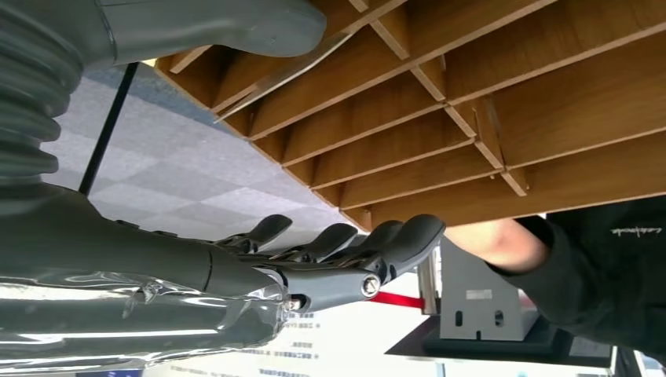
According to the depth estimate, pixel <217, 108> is 0.193m from the camera.
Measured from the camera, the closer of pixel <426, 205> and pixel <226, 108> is pixel <226, 108>.
